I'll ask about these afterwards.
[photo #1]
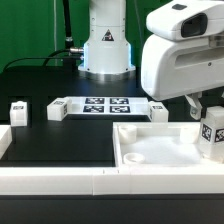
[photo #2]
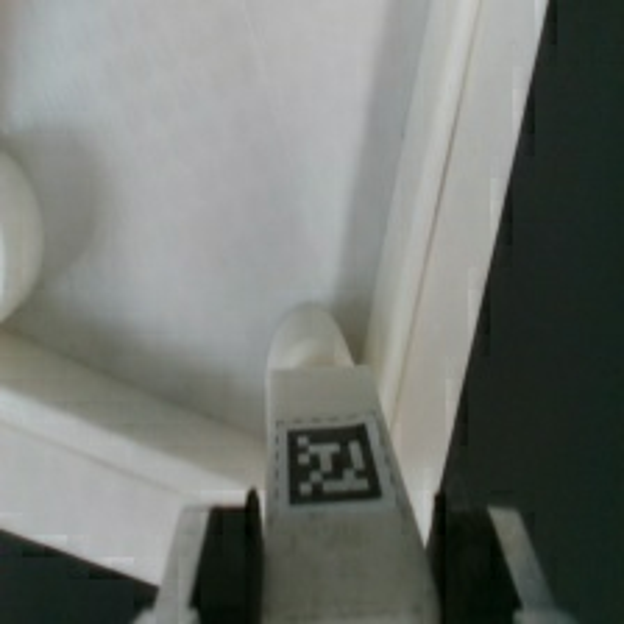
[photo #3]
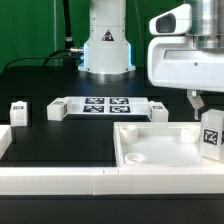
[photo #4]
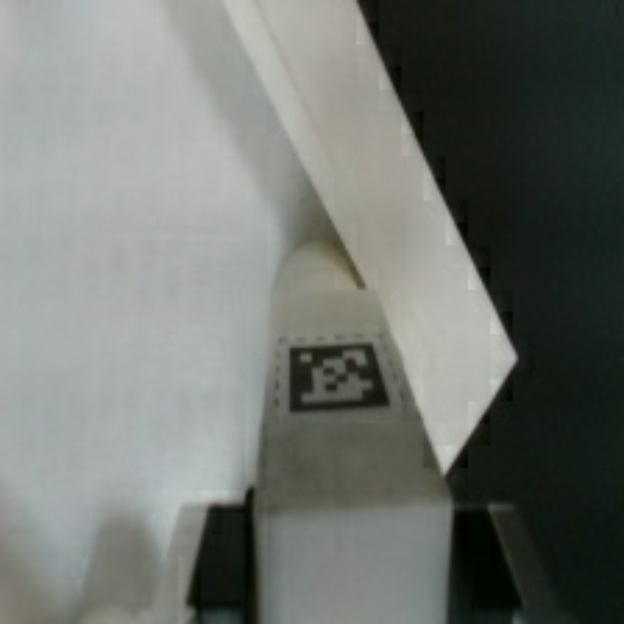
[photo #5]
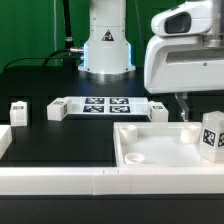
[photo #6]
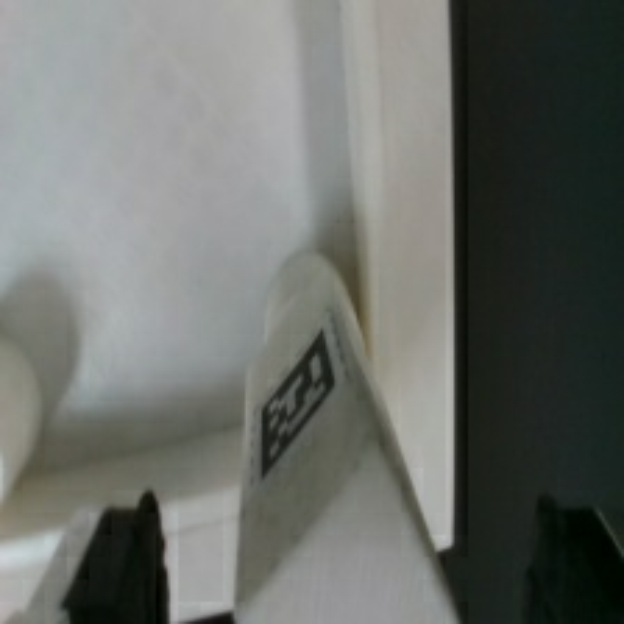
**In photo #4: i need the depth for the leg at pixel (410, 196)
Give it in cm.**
13 cm or so.

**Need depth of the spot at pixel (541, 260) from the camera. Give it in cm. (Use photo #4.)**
Looks like 17 cm.

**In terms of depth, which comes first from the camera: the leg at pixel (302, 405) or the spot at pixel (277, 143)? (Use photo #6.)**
I'd say the leg at pixel (302, 405).

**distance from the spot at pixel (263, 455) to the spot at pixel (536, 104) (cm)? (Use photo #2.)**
approx 13 cm

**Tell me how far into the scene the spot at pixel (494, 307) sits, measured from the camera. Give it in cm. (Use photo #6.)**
It's about 17 cm away.

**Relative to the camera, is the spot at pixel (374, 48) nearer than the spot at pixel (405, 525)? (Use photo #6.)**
no

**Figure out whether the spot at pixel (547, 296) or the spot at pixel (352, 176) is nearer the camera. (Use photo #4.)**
The spot at pixel (352, 176) is the nearer one.

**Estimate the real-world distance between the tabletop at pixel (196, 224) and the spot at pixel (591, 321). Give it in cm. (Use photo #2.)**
Approximately 16 cm.

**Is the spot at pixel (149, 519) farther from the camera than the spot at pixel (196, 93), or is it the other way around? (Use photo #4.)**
The spot at pixel (149, 519) is more distant.

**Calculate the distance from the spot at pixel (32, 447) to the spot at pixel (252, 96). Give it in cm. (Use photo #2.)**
Somewhere around 10 cm.

